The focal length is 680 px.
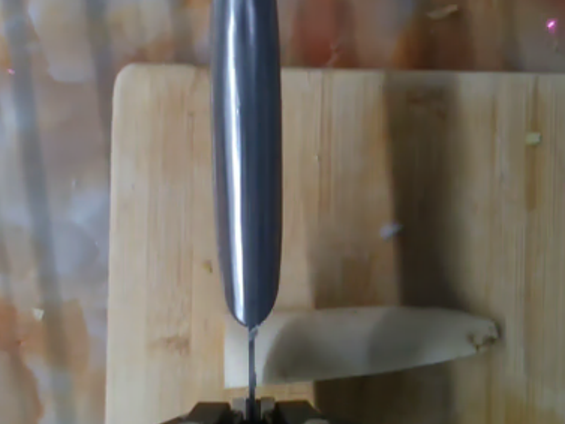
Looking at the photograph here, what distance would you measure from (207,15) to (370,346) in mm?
176

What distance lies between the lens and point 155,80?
12.33 inches

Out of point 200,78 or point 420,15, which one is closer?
point 200,78

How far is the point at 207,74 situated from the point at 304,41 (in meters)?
0.054

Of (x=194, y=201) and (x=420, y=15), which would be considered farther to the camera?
(x=420, y=15)

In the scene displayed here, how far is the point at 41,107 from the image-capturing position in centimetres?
32.8

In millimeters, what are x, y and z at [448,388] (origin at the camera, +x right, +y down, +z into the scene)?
(78, 83, 319)

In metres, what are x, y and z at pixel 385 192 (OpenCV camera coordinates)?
(0.049, -0.009, 0.320)

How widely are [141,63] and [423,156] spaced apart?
0.143 meters

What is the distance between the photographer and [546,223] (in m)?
0.324

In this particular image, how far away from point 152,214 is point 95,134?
0.053 meters

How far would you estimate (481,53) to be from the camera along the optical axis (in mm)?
340

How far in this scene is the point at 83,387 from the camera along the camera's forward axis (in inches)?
12.91

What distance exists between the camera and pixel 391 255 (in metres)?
0.320

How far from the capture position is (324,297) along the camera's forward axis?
12.52 inches

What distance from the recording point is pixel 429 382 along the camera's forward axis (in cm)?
31.9

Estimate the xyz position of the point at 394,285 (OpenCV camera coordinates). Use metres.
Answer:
(0.053, 0.035, 0.320)

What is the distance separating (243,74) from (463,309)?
0.208 meters

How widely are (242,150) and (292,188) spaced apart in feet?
0.539

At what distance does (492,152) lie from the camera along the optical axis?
323 mm
